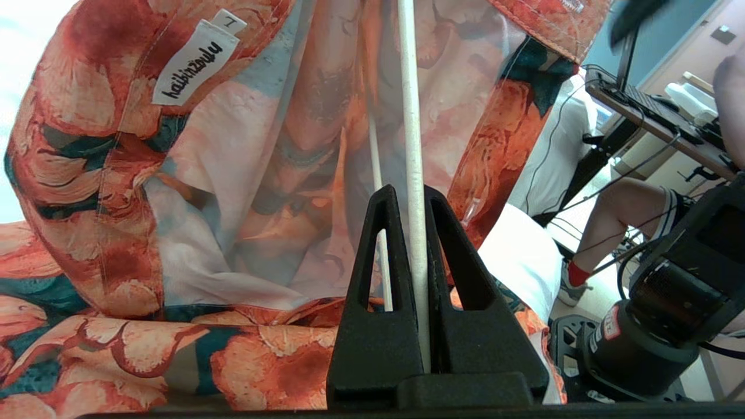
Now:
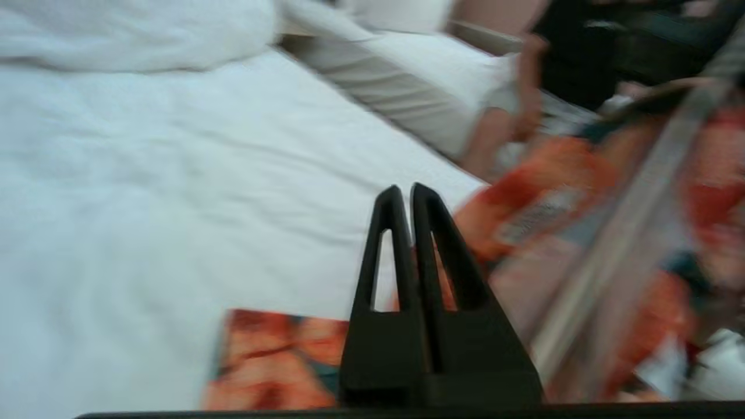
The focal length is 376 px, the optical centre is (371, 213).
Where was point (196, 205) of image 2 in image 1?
out of view
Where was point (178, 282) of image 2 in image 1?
out of view
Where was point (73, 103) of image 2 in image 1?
out of view
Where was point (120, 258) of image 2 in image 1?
out of view
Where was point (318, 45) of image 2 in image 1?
out of view
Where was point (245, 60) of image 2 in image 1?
out of view
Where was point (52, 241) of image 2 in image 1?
out of view
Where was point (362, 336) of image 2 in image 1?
on the gripper
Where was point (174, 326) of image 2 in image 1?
out of view
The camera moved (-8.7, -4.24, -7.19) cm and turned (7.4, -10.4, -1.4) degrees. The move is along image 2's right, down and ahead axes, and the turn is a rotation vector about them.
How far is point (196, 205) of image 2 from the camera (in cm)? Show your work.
In image 1: out of view, so can't triangulate
Estimated depth ~ 49.4 cm
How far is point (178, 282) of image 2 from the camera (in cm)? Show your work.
In image 1: out of view, so can't triangulate
Estimated depth ~ 39.3 cm
